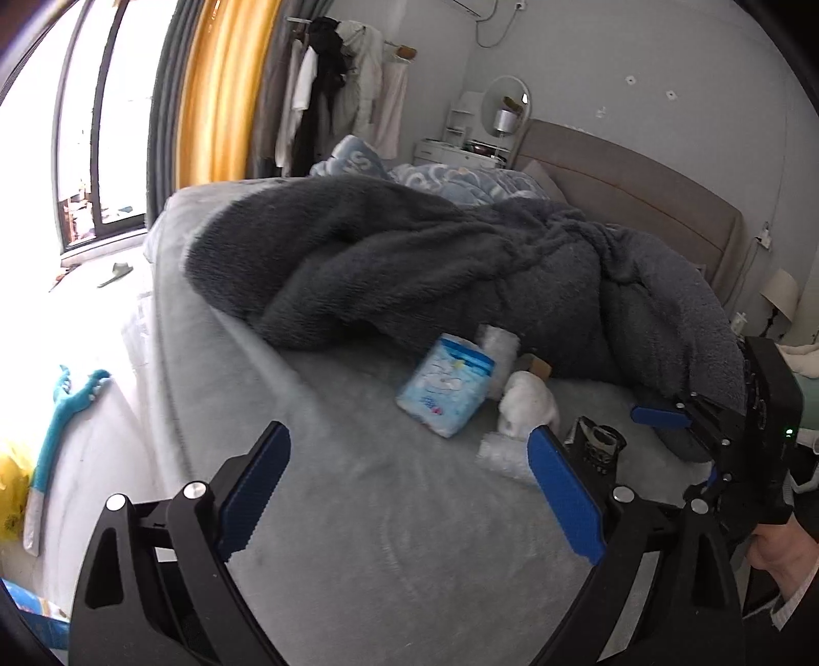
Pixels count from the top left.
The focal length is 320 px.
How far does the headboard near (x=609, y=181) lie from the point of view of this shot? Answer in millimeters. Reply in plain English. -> The headboard near (x=609, y=181) has a depth from the camera of 1380 millimeters.
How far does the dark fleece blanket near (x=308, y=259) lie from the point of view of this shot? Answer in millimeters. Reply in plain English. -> The dark fleece blanket near (x=308, y=259) has a depth from the camera of 253 millimeters.
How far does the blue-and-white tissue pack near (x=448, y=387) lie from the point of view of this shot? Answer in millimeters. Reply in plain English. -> The blue-and-white tissue pack near (x=448, y=387) has a depth from the camera of 246 millimeters.
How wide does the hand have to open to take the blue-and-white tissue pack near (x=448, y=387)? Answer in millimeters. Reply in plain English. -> The blue-and-white tissue pack near (x=448, y=387) measures 59 millimeters across.
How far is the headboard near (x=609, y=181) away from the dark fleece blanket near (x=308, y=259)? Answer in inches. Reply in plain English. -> distance from the headboard near (x=609, y=181) to the dark fleece blanket near (x=308, y=259) is roughly 74.2 inches
